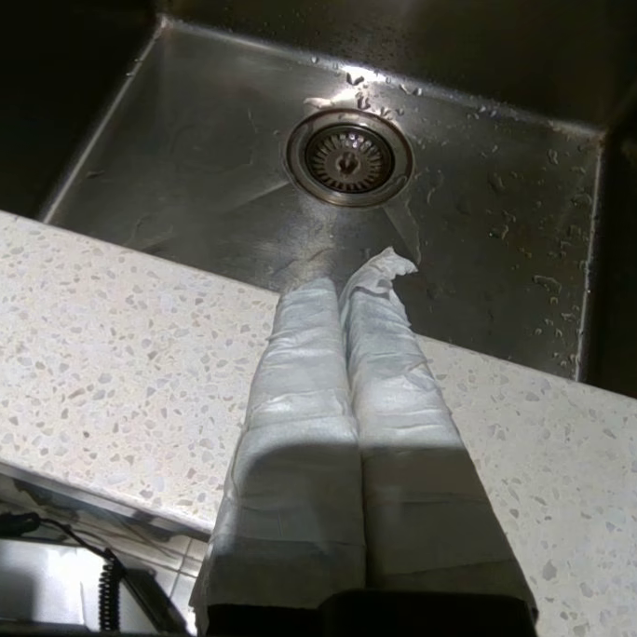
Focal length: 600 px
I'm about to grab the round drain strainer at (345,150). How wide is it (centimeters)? That'd be about 12.3 cm.
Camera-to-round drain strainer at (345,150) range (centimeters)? I'd say 59.8 cm.
